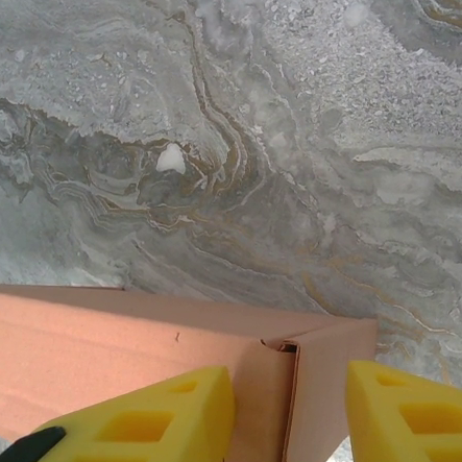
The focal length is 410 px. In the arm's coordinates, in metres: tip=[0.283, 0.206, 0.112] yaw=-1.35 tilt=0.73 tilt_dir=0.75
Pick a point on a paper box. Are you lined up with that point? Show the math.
Paper box: pixel (38, 353)
Going straight down, the gripper lands at: (286, 382)
Offset right in the image ≈ -0.084 m
Offset up in the image ≈ 0.005 m
Image right, in the arm's axes = (cos(yaw), sin(yaw)) = (cos(-1.35), sin(-1.35)) = (0.219, -0.976)
Image up, in the arm's axes = (-sin(yaw), cos(yaw)) = (0.976, 0.219)
Move = offset right * image right + offset up * image up = -0.084 * (0.219, -0.976) + 0.005 * (0.976, 0.219) = (-0.014, 0.083) m
Goal = tip + move = (0.283, 0.206) + (-0.014, 0.083) = (0.269, 0.289) m
Distance to move = sqrt((-0.014)^2 + 0.083^2) = 0.084 m
Lined up (within 0.02 m)? 0.084 >= 0.02, so no
